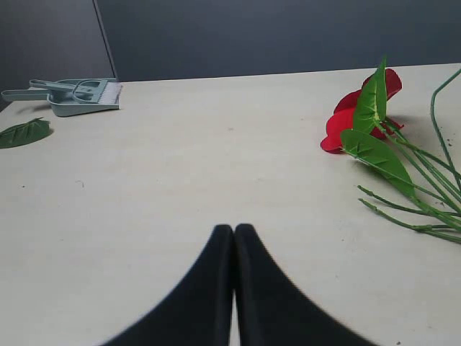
(1) If the green leaf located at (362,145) were moved across to the opposite side of the gripper, which way would it go in the image, left or right? Return JSON.
Solution: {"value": "left"}
(2) Sweeping your eyes across from the left edge, would the green leaf be seen before or after the midpoint? Return JSON.
Solution: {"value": "after"}
(3) To move the red flower located at (340,122) toward the middle of the image, do I slide it left or right? Return JSON.
Solution: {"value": "left"}
(4) Of the gripper's left or right sides in the wrist camera view, which one has the red flower located at (340,122)? Return JSON.
Solution: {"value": "right"}
